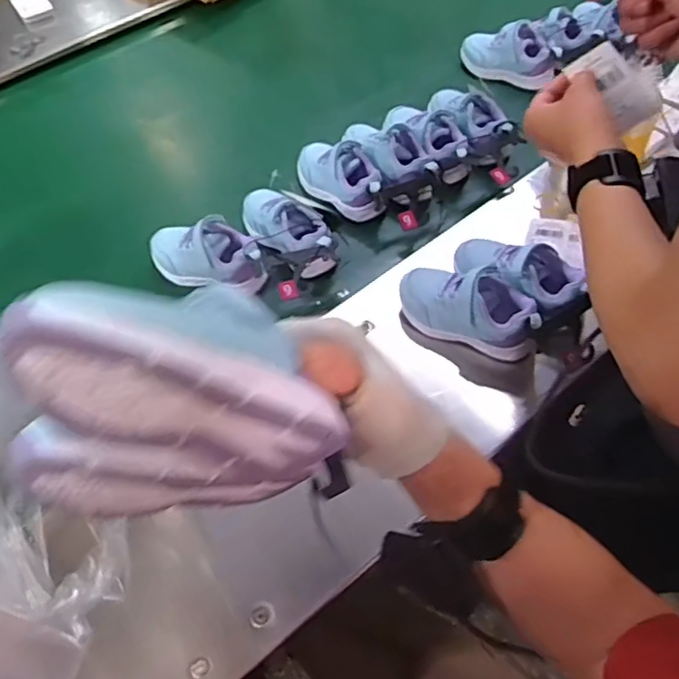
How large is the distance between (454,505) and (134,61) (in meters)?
0.99

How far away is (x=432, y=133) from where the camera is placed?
80.1 centimetres

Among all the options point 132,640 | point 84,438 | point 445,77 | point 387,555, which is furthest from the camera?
point 445,77

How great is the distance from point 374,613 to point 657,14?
606mm

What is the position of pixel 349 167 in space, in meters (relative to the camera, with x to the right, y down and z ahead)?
(0.013, -0.222, 0.780)

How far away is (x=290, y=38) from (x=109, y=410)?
988mm

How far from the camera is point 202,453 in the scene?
0.28 m

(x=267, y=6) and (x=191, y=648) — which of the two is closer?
(x=191, y=648)

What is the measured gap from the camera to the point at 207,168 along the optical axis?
1.00 meters

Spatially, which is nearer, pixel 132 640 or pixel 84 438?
pixel 84 438

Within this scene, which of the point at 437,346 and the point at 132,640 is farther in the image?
the point at 437,346

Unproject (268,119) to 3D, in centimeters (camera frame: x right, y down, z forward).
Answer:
(-11.3, -34.9, 95.8)

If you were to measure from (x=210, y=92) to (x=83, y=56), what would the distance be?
241 mm

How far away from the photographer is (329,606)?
0.63 m

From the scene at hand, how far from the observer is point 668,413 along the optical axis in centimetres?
34.0

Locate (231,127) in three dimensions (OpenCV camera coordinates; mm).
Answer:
(-178, -347, 990)

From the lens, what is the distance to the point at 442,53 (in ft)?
3.29

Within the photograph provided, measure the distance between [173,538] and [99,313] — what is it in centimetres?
45.7

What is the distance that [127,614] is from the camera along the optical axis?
1.888ft

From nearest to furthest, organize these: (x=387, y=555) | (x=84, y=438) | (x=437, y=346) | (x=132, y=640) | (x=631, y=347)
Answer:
1. (x=84, y=438)
2. (x=631, y=347)
3. (x=387, y=555)
4. (x=132, y=640)
5. (x=437, y=346)

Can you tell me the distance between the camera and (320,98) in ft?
3.12

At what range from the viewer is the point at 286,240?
72.4cm

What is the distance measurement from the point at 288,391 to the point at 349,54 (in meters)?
0.92
